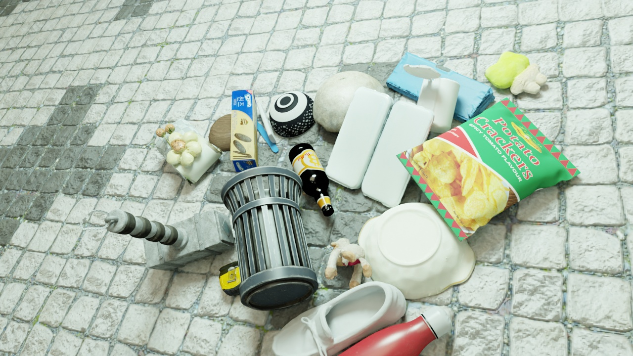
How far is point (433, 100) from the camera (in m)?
0.851
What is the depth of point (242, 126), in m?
1.063
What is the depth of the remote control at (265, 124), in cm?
111.4
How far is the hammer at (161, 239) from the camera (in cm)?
85.0
